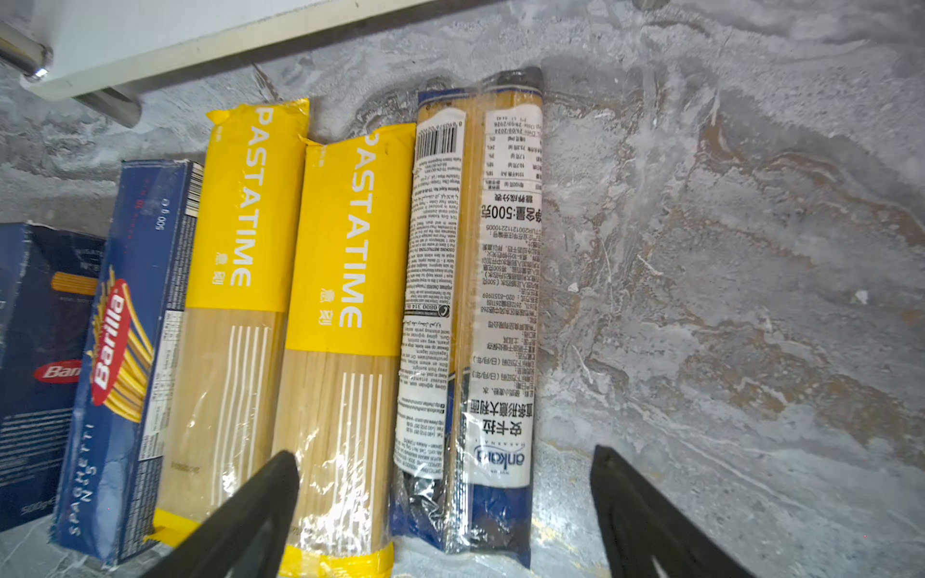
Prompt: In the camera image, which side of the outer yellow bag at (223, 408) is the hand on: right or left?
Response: Right.

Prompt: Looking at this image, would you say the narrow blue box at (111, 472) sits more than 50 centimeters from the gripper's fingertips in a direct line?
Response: No.

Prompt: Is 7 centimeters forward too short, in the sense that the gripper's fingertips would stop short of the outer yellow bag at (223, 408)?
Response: Yes.

